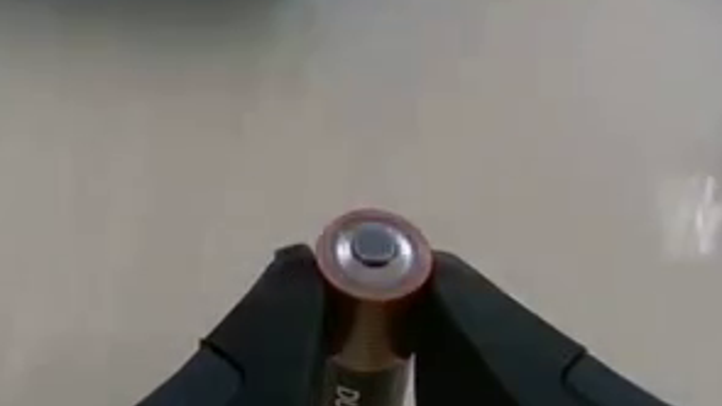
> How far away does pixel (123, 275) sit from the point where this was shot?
23.1 centimeters
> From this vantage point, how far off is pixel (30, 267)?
22.2 centimeters
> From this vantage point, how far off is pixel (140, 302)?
23.1 centimeters
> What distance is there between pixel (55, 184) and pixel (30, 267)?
2.6 centimeters
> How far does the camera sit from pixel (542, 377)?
7.3 centimeters
